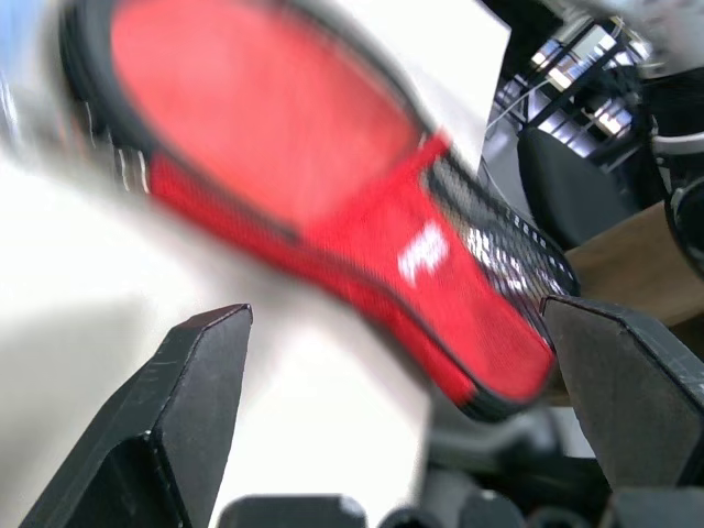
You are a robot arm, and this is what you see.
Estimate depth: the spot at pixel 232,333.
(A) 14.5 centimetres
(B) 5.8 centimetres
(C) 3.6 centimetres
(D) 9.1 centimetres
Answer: D
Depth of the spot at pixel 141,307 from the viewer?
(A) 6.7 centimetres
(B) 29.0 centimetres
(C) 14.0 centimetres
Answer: C
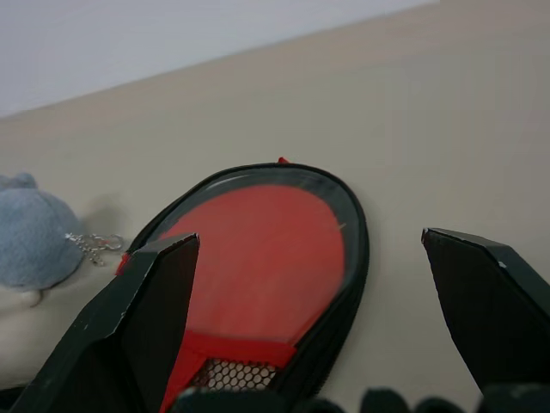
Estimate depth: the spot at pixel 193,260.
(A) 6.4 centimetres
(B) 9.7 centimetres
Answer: B
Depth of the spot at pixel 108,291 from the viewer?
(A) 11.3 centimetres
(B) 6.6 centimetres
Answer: B
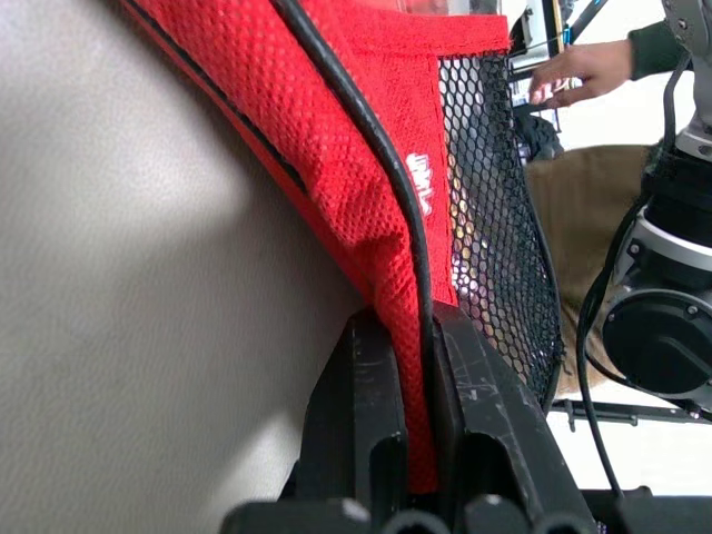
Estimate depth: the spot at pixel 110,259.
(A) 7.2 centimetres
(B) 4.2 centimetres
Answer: A
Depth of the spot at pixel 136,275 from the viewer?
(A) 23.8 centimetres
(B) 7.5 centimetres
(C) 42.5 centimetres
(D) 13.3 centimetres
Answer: B
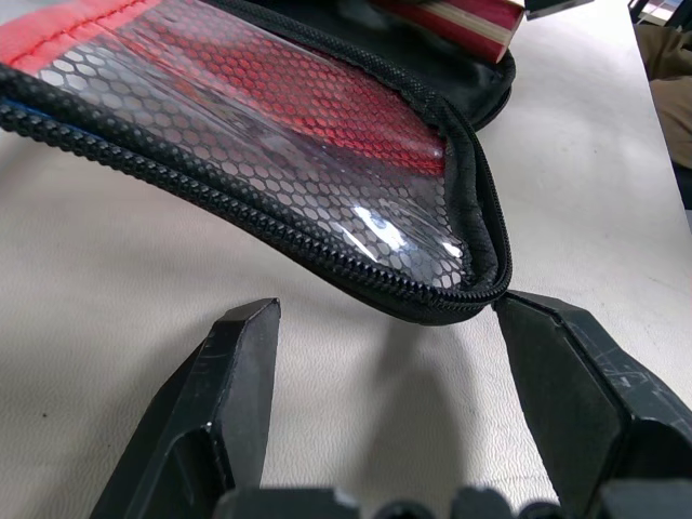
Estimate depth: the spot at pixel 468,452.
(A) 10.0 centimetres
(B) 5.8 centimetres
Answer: A
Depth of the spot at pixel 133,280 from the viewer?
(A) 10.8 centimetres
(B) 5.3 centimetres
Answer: A
